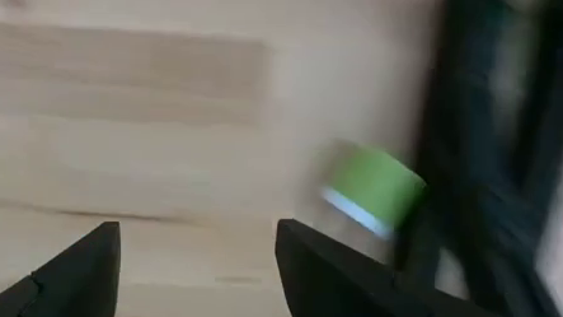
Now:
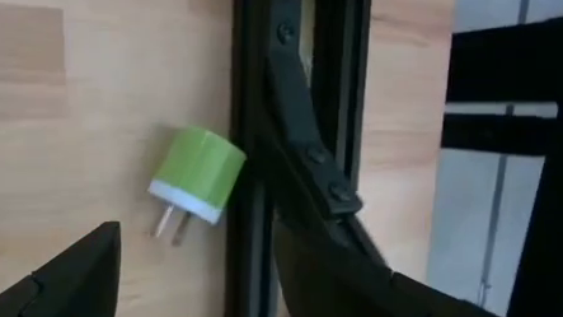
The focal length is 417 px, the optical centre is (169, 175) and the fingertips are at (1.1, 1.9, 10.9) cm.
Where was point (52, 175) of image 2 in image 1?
[246, 172]
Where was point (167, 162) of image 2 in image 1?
[340, 176]
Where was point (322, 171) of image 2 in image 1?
[500, 209]
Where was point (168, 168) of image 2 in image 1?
[342, 182]
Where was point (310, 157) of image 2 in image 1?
[491, 192]
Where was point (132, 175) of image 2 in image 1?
[312, 180]
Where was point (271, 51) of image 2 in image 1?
[463, 87]
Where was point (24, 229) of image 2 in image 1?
[220, 210]
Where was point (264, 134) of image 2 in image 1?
[445, 165]
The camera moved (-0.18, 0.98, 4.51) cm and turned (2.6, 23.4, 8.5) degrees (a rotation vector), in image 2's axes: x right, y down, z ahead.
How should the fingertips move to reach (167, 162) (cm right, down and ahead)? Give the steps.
In image 1: (340, 176)
Lens distortion: small
Without the rotation = (340, 176) rotated by (-2.6, -23.4, -8.5) degrees = (161, 183)
Parallax in y = 183 - 162 = 21 px
Pixels from centre = 183 - 175 = 8 px
Depth = (focal length * move down - pixels from centre * move ahead) / parallax = (417 * 0.98 - 8 * 4.51) / 21 = (408.66 - 36.08) / 21 = 372.58 / 21 = 17.7 cm
Right of the camera = (x - centre x) * depth / focal length = (167 - 169) * 17.7 / 417 = -0.1 cm
Down from the camera = (y - centre y) * depth / focal length = (162 - 175) * 17.7 / 417 = -0.6 cm
From the fingertips = (right, down, depth) - fingertips = (-0.1, -0.6, 17.7) - (1.1, 1.9, 10.9) = (-1.2, -2.5, 6.8) cm
If I closed now, would that point be between the fingertips? no
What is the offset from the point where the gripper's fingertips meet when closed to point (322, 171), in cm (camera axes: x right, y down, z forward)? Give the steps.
In image 1: (500, 209)
Lens distortion: small, but the parallax is too slight for a reliable depth
Depth ~ 16.9 cm
Right of the camera = (x - centre x) * depth / focal length = (322 - 169) * 16.9 / 417 = 6.2 cm
Down from the camera = (y - centre y) * depth / focal length = (171 - 175) * 16.9 / 417 = -0.2 cm
From the fingertips = (right, down, depth) - fingertips = (6.2, -0.2, 16.9) - (1.1, 1.9, 10.9) = (5.1, -2.1, 6.0) cm
If I closed now, would that point be between the fingertips? no
